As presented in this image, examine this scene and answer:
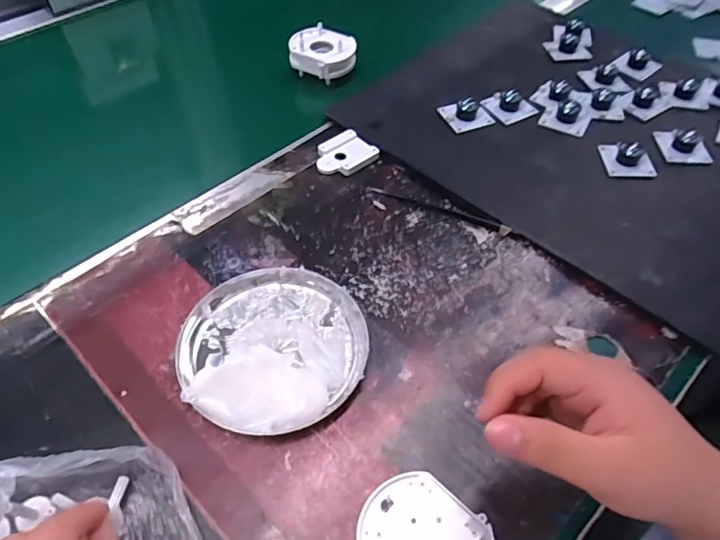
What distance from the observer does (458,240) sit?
1.418ft

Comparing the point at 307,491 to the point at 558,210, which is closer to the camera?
the point at 307,491

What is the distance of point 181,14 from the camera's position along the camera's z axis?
85.2cm

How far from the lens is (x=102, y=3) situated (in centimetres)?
70.6

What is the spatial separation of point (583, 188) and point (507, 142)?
9.0 centimetres

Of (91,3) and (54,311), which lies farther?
(91,3)

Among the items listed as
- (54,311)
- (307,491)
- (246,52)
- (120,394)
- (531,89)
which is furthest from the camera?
(246,52)

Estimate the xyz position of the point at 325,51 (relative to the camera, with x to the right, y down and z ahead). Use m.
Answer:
(-0.037, -0.237, 0.572)

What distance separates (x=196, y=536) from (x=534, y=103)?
1.634 ft

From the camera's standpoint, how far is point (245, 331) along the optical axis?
374mm

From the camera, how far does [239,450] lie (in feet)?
1.046

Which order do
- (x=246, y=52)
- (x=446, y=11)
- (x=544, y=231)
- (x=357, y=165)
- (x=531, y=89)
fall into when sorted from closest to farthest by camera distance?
(x=544, y=231)
(x=357, y=165)
(x=531, y=89)
(x=446, y=11)
(x=246, y=52)

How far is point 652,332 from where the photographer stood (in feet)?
1.229

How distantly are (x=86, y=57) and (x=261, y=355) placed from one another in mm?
614

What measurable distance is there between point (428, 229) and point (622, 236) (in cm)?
15.7

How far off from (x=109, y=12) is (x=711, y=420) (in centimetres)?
124.8

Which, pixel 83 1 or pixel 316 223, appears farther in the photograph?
pixel 83 1

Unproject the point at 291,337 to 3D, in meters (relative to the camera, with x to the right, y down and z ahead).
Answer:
(-0.049, 0.049, 0.368)

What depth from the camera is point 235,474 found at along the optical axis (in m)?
0.309

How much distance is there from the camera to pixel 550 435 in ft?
0.704

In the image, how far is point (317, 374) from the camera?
0.343m

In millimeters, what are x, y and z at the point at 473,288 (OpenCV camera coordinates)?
(88, 15, 399)

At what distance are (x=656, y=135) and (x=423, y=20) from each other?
0.430 meters
